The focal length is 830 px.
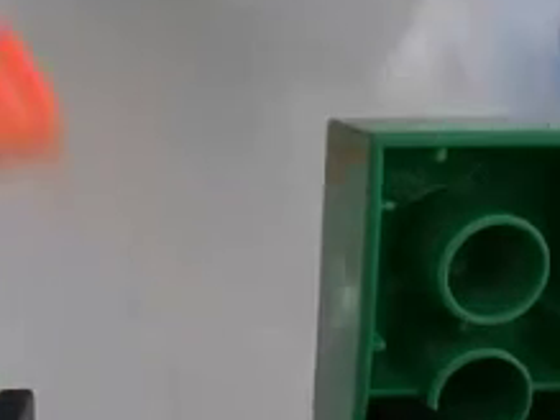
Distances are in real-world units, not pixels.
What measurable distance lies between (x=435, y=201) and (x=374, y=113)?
343mm

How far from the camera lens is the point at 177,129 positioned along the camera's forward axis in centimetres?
39.8

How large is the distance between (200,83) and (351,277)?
1.112ft

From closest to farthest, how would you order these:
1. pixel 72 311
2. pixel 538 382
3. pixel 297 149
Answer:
pixel 538 382, pixel 72 311, pixel 297 149

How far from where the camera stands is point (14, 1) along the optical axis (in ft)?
1.43

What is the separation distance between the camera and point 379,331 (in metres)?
0.11

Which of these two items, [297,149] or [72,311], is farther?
[297,149]

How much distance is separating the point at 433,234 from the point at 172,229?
25.8 centimetres

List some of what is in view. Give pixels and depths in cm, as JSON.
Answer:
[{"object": "green block", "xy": [474, 359], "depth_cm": 10.7}]

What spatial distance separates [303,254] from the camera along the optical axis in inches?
14.24

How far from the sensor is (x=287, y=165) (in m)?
0.40

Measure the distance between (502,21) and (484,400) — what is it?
464 mm

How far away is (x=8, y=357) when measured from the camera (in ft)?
0.94

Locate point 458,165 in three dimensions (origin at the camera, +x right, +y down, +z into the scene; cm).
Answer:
(2.1, -0.5, 10.6)

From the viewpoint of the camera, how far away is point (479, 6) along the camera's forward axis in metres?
0.55

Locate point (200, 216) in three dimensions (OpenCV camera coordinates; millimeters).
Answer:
(-35, 3, 362)

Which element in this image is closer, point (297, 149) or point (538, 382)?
point (538, 382)

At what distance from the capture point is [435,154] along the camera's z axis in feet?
0.33
